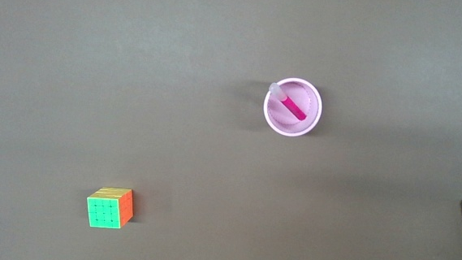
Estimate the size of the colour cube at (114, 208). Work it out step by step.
True size ≈ 7.7 cm
Endpoints: (88, 208), (131, 208)
Apparent size = 131 − 88 = 43 px
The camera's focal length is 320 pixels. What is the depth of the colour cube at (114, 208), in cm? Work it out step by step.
Distance from the camera = focal length × true size ÷ apparent size = 320 × 7.7 ÷ 43 = 57.3 cm
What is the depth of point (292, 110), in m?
0.53
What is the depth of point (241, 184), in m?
0.62
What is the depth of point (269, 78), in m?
0.57
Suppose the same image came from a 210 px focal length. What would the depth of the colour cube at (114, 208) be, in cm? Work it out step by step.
Distance from the camera = focal length × true size ÷ apparent size = 210 × 7.7 ÷ 43 = 37.6 cm
